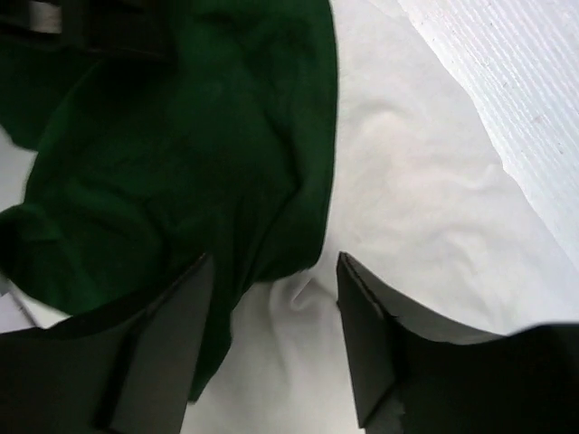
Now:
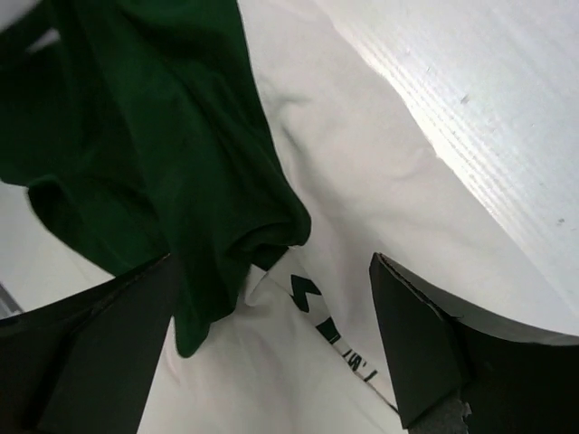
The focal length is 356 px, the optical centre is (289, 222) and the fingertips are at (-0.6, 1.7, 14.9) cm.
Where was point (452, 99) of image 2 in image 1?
[526, 117]
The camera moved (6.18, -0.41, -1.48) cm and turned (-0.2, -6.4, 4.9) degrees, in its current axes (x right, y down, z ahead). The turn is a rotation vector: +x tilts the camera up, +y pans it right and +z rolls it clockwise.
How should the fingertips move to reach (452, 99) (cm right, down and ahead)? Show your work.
Same point in image 1: (526, 117)
Lens distortion: small
Without the rotation = (526, 117) rotated by (0.2, 6.4, -4.9) degrees = (577, 83)
Shift in x = 577 - 452 = 125 px
Pixels from centre = 577 - 289 = 288 px
Depth = (focal length * move right - pixels from centre * move ahead) / shift = (356 * 6.18 - 288 * (-1.48)) / 125 = (2200.08 - (-426.24)) / 125 = 2626.32 / 125 = 21.0 cm
Right of the camera: about 9.7 cm
Down from the camera: about -7.4 cm
From the fingertips = (right, down, depth) - fingertips = (9.7, -7.4, 21.0) - (-0.6, 1.7, 14.9) = (10.3, -9.1, 6.1) cm
Between the fingers? no
